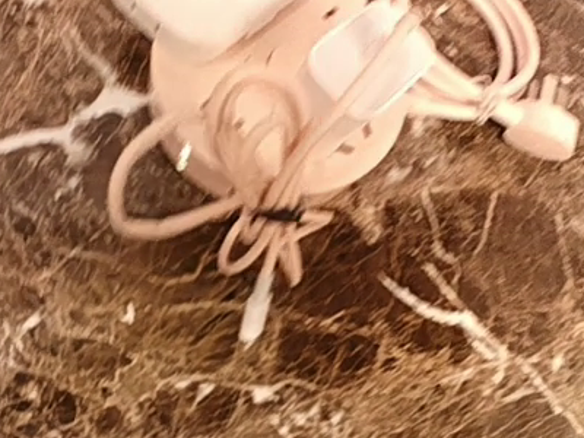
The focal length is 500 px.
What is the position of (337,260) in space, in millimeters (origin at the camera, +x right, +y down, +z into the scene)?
(19, 17, 204)

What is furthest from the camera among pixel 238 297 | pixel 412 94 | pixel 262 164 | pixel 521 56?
pixel 521 56

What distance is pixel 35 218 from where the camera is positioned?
0.17 m

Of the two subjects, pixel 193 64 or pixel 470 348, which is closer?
pixel 193 64

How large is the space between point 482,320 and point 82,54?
213 mm

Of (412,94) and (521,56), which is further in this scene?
(521,56)

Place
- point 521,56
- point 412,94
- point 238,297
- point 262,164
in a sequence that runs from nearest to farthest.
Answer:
point 262,164 → point 238,297 → point 412,94 → point 521,56

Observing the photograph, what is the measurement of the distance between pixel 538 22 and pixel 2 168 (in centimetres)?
30.4

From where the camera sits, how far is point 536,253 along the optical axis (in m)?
0.24

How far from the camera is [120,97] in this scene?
191 mm

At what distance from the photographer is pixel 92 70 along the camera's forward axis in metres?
0.19

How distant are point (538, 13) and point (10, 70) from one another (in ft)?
0.97

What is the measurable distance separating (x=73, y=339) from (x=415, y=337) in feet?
0.46

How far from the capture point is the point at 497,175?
0.24 metres

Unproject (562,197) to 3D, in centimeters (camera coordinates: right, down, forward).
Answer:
(15.0, -1.2, 24.9)

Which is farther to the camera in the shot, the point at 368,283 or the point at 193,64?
the point at 368,283

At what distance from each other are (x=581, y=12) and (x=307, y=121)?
0.873 ft

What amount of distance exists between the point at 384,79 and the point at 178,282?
10.4 cm

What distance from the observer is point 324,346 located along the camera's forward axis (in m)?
0.20

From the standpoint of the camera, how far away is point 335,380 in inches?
7.65

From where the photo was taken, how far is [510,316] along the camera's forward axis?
8.84 inches

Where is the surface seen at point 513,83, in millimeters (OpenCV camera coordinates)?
(112, -67, 230)

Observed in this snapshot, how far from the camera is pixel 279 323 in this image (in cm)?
19.2
